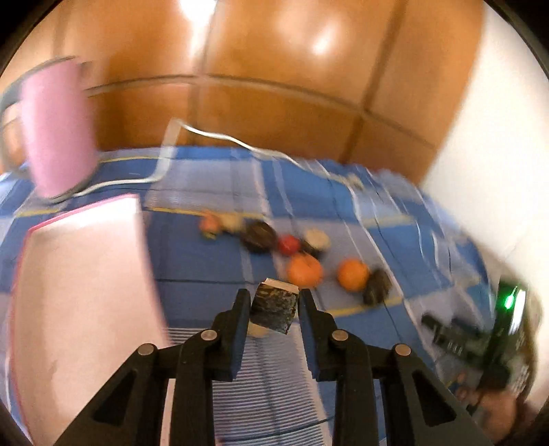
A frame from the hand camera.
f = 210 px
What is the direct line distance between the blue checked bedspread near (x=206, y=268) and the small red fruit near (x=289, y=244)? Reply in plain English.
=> Taking depth into account, the blue checked bedspread near (x=206, y=268) and the small red fruit near (x=289, y=244) are 3.8 inches apart.
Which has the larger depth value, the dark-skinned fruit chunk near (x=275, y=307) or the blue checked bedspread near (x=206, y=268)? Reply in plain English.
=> Comparing the dark-skinned fruit chunk near (x=275, y=307) with the blue checked bedspread near (x=206, y=268), the object at greater depth is the blue checked bedspread.
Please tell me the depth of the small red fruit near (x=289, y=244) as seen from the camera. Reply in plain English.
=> The small red fruit near (x=289, y=244) appears at a camera distance of 9.6 inches.
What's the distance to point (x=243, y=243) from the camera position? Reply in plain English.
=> The depth of point (x=243, y=243) is 9.5 inches.
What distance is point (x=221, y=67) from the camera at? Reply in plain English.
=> The camera is separated from point (x=221, y=67) by 11.6 inches.
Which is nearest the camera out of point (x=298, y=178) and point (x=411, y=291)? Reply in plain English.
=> Point (x=298, y=178) and point (x=411, y=291) differ in depth, and the closer of them is point (x=411, y=291).
